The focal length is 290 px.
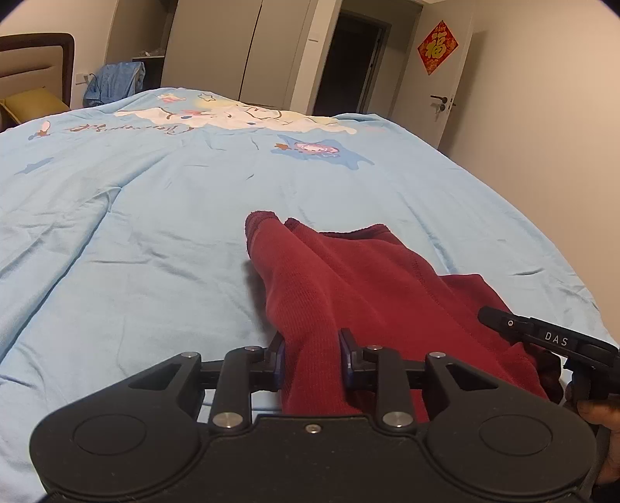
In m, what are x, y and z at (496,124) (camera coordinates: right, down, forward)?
(1.365, -1.079, 1.676)

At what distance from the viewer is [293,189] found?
44.2 cm

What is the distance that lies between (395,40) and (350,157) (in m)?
3.732

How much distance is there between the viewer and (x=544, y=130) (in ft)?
4.088

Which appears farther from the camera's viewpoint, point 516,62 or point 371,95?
point 371,95

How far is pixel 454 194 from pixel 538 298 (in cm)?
35.6

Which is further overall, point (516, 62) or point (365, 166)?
point (516, 62)

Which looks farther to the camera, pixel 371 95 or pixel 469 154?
pixel 371 95

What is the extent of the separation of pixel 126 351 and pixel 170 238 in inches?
5.61

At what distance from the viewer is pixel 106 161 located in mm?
396

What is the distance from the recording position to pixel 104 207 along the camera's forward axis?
0.882 ft

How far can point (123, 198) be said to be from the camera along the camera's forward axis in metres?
0.303

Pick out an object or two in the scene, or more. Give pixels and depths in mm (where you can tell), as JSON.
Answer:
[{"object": "small garment", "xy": [349, 279]}, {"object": "pale blue bedspread", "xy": [155, 232], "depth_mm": 267}]

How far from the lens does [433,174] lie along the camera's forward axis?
71.8 centimetres

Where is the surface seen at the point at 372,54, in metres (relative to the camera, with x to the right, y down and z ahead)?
(0.831, -3.115, 3.335)

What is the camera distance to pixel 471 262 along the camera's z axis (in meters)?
0.379

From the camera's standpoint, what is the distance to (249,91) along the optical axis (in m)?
2.286

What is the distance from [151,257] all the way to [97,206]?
122mm
